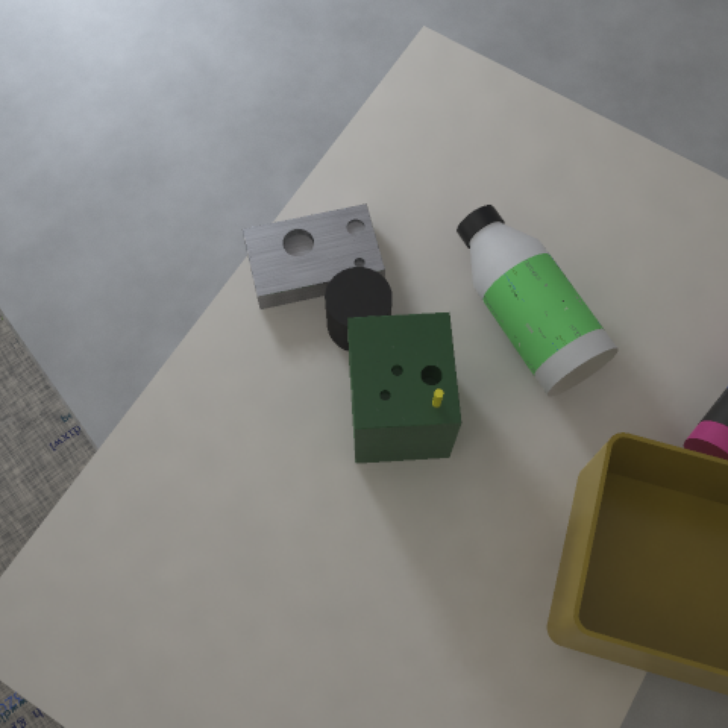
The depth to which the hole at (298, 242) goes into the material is 0.7 cm.
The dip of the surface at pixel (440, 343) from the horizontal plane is 0 degrees.
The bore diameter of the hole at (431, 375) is 1.3 cm.
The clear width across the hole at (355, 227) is 1.3 cm.
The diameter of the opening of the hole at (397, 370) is 0.7 cm.
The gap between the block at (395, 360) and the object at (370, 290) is 0.7 cm.
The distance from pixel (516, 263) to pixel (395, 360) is 11.1 cm.
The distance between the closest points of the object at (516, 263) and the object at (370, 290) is 5.6 cm.
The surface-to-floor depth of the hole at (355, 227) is 0.3 cm.
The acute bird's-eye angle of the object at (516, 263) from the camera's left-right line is 60 degrees.
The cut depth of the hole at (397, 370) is 0.6 cm.
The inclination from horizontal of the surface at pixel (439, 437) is 90 degrees.
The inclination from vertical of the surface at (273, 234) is 90 degrees.
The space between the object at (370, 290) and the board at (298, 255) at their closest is 0.4 cm.
